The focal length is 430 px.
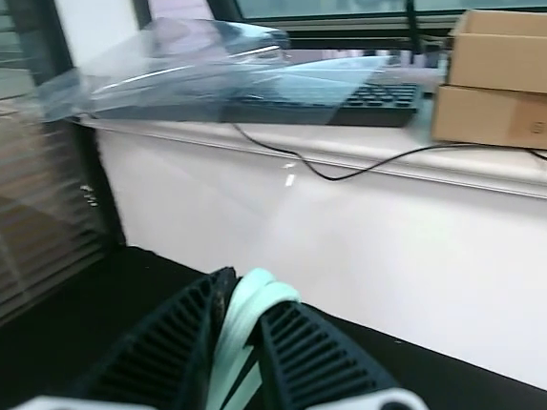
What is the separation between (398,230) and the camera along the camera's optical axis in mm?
500

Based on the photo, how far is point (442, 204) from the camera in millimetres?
462

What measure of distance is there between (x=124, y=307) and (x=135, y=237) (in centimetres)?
12.4

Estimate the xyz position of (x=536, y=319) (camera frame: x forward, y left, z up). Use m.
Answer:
(0.472, -0.280, -0.123)

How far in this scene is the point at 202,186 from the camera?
618 mm

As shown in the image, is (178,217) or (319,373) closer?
(319,373)

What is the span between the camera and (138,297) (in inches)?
29.21

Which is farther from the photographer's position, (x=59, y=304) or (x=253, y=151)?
(x=59, y=304)

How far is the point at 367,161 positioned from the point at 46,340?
0.570 m

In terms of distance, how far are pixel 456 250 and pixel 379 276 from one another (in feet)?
0.330

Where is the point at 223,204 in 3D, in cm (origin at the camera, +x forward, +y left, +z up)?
(61.4, 7.1, 0.1)

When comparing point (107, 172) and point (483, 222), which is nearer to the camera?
point (483, 222)

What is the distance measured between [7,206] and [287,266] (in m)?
0.434

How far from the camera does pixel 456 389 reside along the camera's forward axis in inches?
20.49

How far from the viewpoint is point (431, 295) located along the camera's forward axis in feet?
1.701

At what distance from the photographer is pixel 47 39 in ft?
2.006

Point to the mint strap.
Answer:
(249, 303)

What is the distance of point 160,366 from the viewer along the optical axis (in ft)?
0.298
